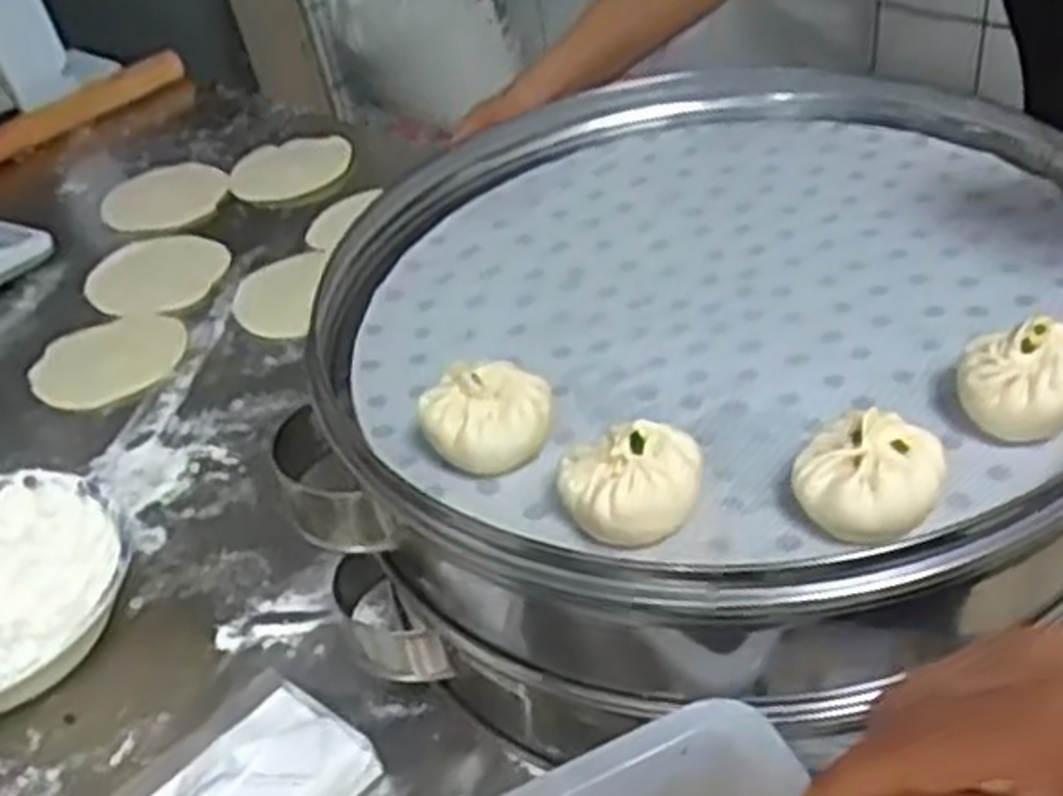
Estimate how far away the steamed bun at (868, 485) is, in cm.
53.0
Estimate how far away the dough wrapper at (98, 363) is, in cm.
95.5
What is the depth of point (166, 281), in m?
1.030
